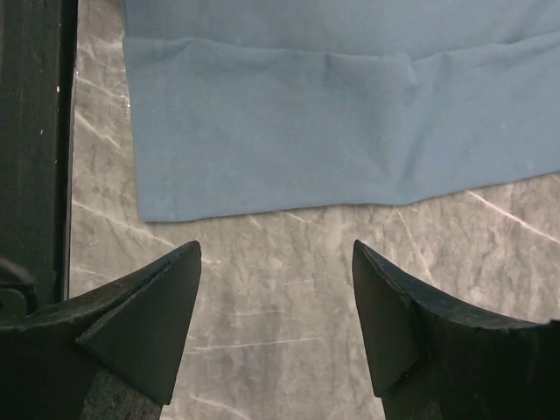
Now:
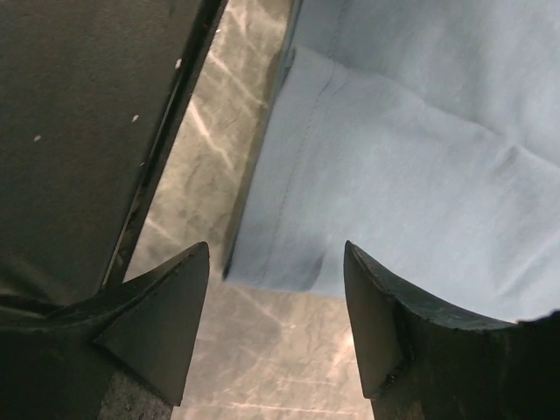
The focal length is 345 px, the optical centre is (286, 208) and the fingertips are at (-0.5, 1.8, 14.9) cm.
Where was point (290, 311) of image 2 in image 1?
[209, 248]
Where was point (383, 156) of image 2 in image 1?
[227, 93]
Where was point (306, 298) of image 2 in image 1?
[219, 233]
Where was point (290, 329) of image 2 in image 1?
[217, 264]
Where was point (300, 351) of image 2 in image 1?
[235, 283]
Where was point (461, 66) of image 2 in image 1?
[261, 9]
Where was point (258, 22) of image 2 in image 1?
[100, 48]
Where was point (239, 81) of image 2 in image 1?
[102, 88]
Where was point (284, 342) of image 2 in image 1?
[217, 278]
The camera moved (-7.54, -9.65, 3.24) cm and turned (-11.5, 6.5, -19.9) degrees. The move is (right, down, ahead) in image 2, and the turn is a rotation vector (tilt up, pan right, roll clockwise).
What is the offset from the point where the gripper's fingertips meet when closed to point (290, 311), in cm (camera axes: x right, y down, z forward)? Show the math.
Same point in image 1: (209, 248)
Lens distortion: small
With the camera's turn undone = (209, 248) rotated by (11.5, -6.5, 19.9) degrees = (170, 143)
Shift in y = 143 - 311 = -168 px
Pixels from centre = 143 - 208 = -65 px
Depth = (focal length * move down - pixels from centre * move ahead) / shift = (345 * (-9.65) - (-65) * 3.24) / (-168) = (-3329.25 - (-210.6)) / (-168) = -3118.65 / (-168) = 18.6 cm
Right of the camera = (x - centre x) * depth / focal length = (290 - 286) * 18.6 / 345 = 0.2 cm
Down from the camera = (y - centre y) * depth / focal length = (311 - 208) * 18.6 / 345 = 5.6 cm
Offset = (right, down, depth) - fingertips = (0.2, 5.6, 18.6) - (-0.5, 1.8, 14.9) = (0.7, 3.8, 3.7) cm
Would closing now pinch that exact spot? no
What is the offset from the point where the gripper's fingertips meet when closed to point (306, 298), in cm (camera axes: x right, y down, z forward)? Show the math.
Same point in image 1: (219, 233)
Lens distortion: small
With the camera's turn undone = (219, 233) rotated by (11.5, -6.5, 19.9) degrees = (184, 132)
Shift in y = 132 - 298 = -166 px
Pixels from centre = 132 - 208 = -76 px
Depth = (focal length * move down - pixels from centre * move ahead) / shift = (345 * (-9.65) - (-76) * 3.24) / (-166) = (-3329.25 - (-246.24)) / (-166) = -3083.01 / (-166) = 18.6 cm
Right of the camera = (x - centre x) * depth / focal length = (306 - 286) * 18.6 / 345 = 1.1 cm
Down from the camera = (y - centre y) * depth / focal length = (298 - 208) * 18.6 / 345 = 4.9 cm
Offset = (right, down, depth) - fingertips = (1.1, 4.9, 18.6) - (-0.5, 1.8, 14.9) = (1.6, 3.1, 3.7) cm
Would closing now pinch that exact spot? no
